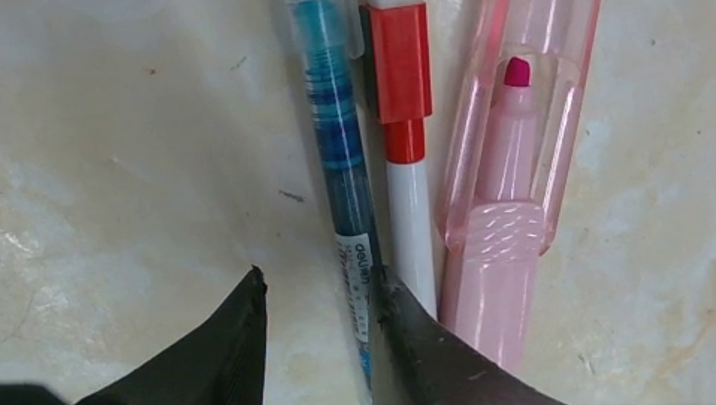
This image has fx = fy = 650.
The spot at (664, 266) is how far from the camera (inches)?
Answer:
Approximately 7.0 inches.
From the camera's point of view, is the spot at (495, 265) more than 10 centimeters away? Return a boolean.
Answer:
true
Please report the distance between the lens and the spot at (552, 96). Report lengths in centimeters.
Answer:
The depth is 14.9 centimeters.
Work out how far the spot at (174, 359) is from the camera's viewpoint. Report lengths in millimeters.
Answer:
91 millimeters.
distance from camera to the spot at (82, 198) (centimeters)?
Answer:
Somewhere near 14.1 centimeters.
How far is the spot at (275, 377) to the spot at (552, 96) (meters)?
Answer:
They're about 0.098 meters apart.
